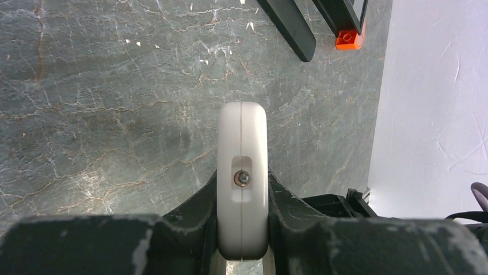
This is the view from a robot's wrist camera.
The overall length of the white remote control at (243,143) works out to 5.4cm.
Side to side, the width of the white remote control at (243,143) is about 1.7cm.
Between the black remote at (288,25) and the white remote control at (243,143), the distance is 24.2cm.
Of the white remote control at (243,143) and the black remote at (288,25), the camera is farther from the black remote.
